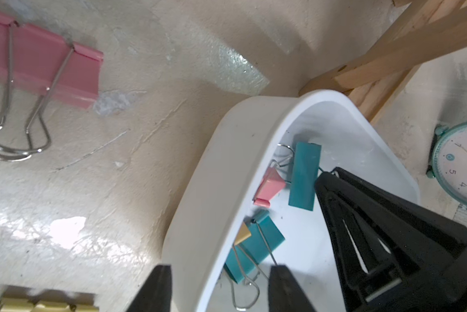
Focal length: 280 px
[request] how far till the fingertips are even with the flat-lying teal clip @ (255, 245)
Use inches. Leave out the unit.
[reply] 3.4
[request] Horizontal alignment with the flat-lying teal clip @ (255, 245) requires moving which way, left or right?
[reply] right
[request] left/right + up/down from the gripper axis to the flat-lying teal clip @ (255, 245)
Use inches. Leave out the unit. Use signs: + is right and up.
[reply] (1.0, -3.4)
